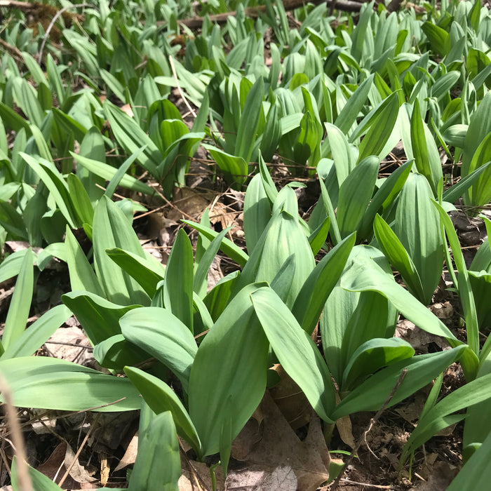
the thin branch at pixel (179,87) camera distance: 1229 mm
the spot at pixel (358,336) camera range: 640 mm
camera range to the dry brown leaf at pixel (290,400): 676 mm
